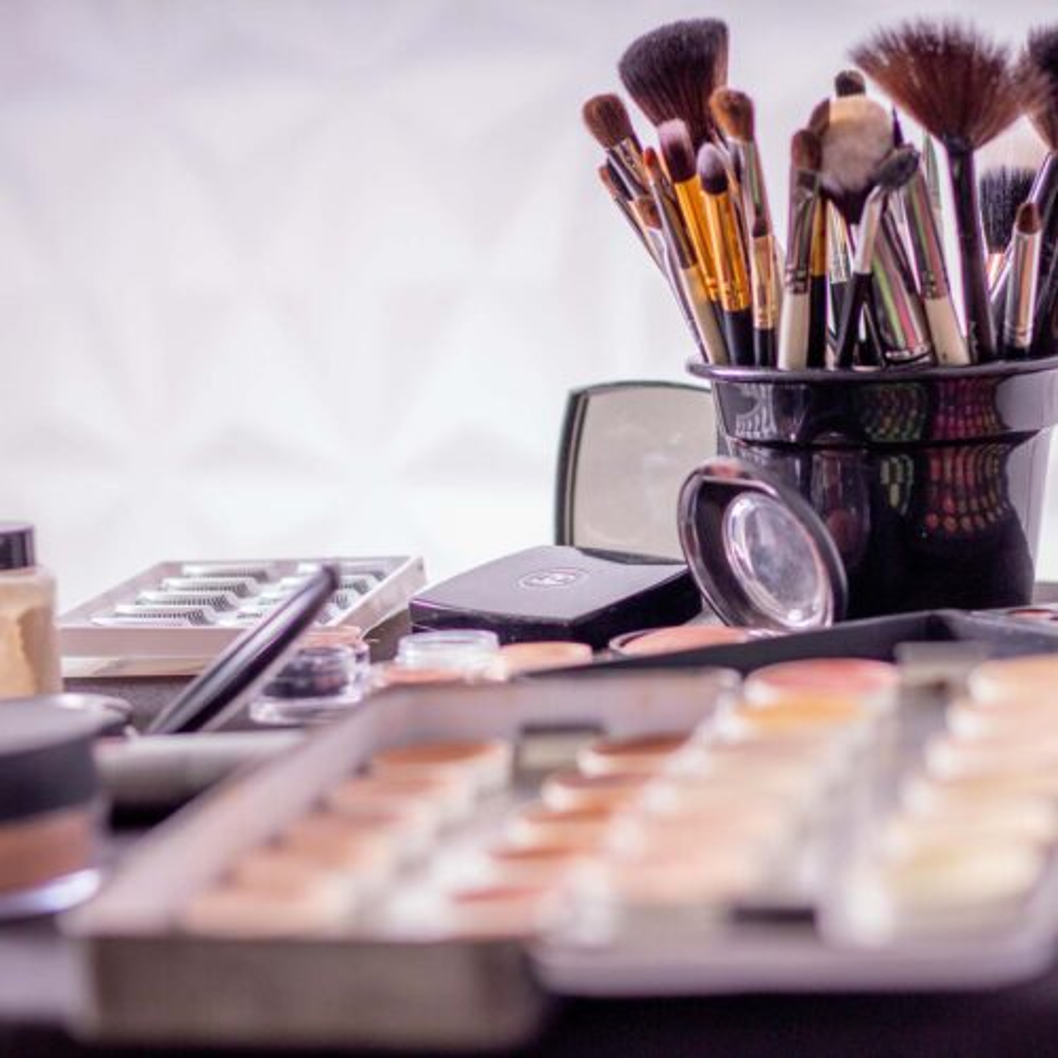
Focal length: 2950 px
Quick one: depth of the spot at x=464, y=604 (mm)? 880
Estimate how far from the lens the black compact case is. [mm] 884
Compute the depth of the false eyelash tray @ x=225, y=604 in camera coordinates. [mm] 925
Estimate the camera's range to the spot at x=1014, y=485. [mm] 846
